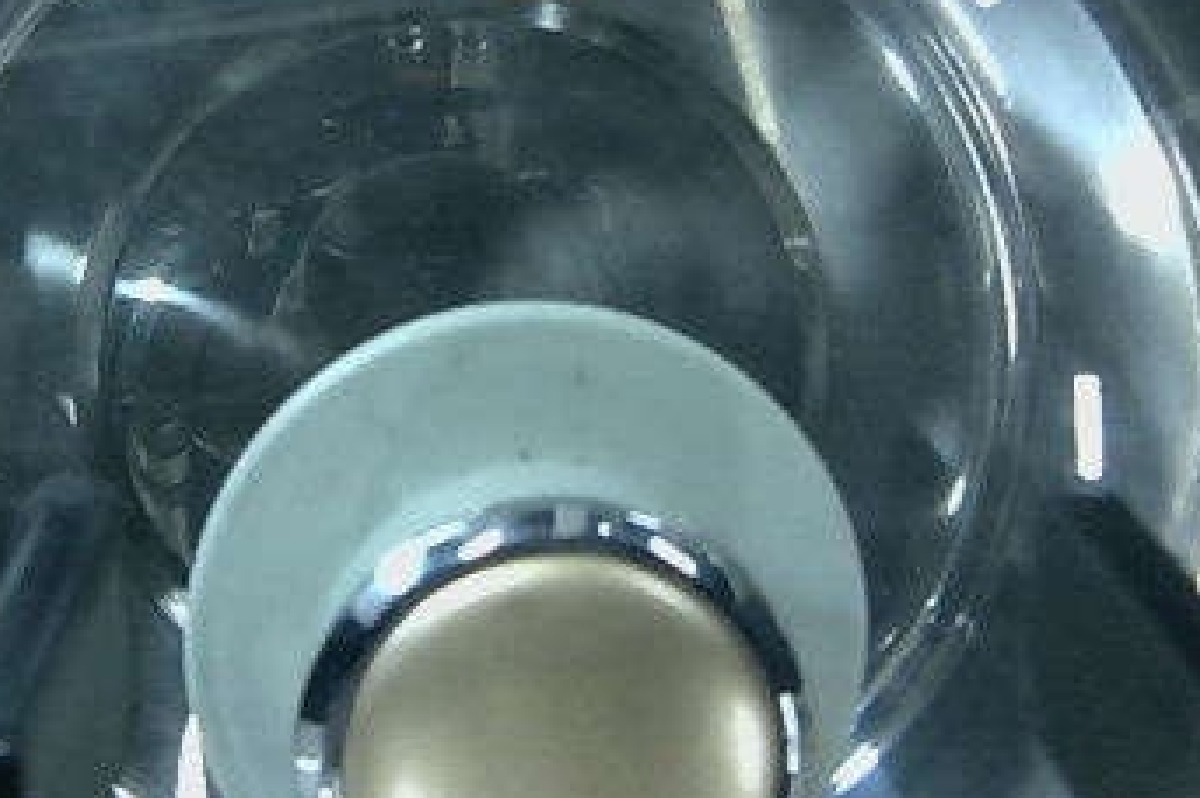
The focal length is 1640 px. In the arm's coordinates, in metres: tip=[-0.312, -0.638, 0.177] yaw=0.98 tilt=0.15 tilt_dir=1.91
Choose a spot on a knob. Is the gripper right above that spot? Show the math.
Knob: pixel (575, 743)
Going straight down, the gripper lands at: (576, 566)
Error right in the picture ≈ -0.003 m
Error up in the picture ≈ -0.007 m
Picture right, in the arm's axes = (cos(yaw), sin(yaw)) = (cos(0.98), sin(0.98)) = (0.557, 0.830)
Picture up, in the arm's axes = (-sin(yaw), cos(yaw)) = (-0.830, 0.557)
Move = error right × picture right + error up × picture up = -0.003 × (0.557, 0.830) + (-0.007) × (-0.830, 0.557) = (0.004, -0.006) m
Goal = tip + move = (-0.312, -0.638) + (0.004, -0.006) = (-0.308, -0.644) m
Length of the move = √(0.004² + (-0.006)²) = 0.007 m
Lined up (within 0.02 m)? 0.007 < 0.02, so yes
